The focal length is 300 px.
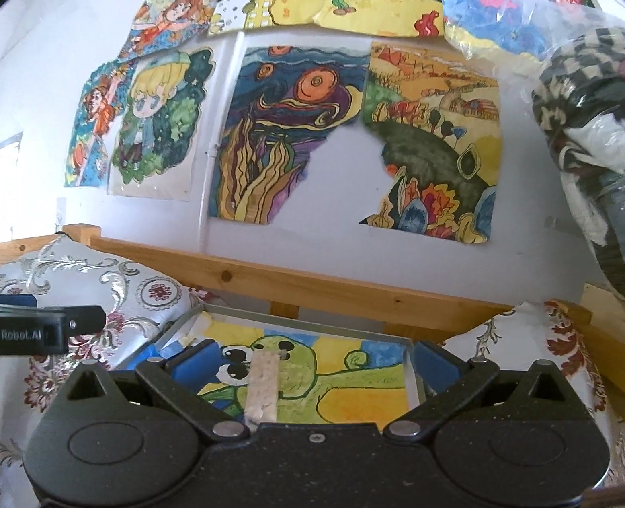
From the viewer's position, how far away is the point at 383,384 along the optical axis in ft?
1.234

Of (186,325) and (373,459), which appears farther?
(186,325)

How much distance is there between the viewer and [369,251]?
1.708ft

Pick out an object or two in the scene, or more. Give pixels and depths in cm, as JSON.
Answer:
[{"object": "pale crumbly snack bar", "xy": [265, 380], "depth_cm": 33.4}, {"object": "grey tray", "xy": [298, 324], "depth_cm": 46.8}]

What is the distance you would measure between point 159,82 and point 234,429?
75.7cm

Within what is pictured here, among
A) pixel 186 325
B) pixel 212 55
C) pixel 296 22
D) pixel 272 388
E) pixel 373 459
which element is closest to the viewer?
pixel 373 459

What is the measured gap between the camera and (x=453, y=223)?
0.489 meters

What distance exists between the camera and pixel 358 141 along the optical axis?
0.502 meters

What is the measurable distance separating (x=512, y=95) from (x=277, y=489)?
0.664 m

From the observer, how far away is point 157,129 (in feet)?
1.867

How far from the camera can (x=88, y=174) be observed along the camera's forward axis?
0.621 meters

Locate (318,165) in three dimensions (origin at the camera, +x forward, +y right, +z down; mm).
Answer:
(520, 10, -157)

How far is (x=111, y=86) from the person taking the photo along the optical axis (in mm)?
590

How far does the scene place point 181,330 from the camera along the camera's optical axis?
16.66 inches

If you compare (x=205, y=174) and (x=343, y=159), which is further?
(x=205, y=174)

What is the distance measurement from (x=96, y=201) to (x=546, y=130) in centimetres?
94.0

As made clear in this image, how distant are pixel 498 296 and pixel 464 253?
112 mm

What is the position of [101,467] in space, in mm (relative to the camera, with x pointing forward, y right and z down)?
(34, -39, 38)
